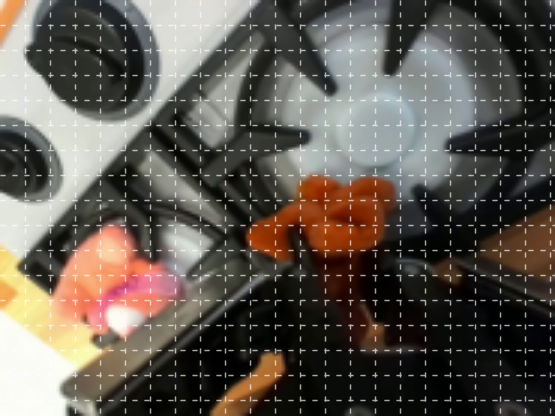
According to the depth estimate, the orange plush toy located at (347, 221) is 15.2 centimetres from the camera.
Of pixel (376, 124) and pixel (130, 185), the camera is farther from pixel (130, 185).
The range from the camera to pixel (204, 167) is 18.0 centimetres.
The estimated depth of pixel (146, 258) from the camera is 21.0 centimetres.
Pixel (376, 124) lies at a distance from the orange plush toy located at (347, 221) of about 4.0 centimetres.
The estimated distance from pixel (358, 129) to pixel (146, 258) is 12.1 centimetres.
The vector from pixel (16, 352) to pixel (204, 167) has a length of 133.3 centimetres.
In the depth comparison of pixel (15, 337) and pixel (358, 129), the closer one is pixel (358, 129).
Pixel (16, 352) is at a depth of 121.0 centimetres.
